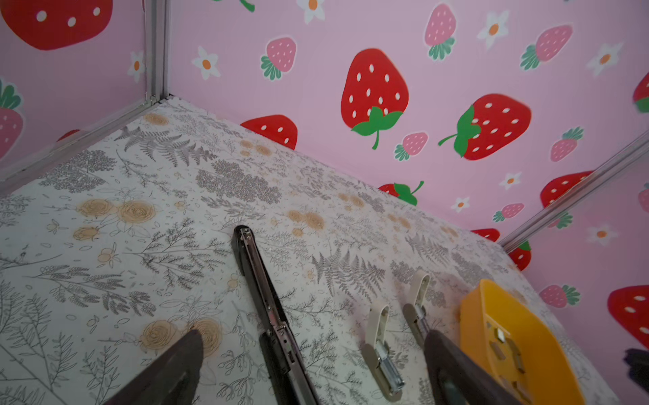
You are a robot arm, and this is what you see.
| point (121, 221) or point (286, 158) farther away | point (286, 158) |
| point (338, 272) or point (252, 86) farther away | point (252, 86) |
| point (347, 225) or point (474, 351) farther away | point (347, 225) |
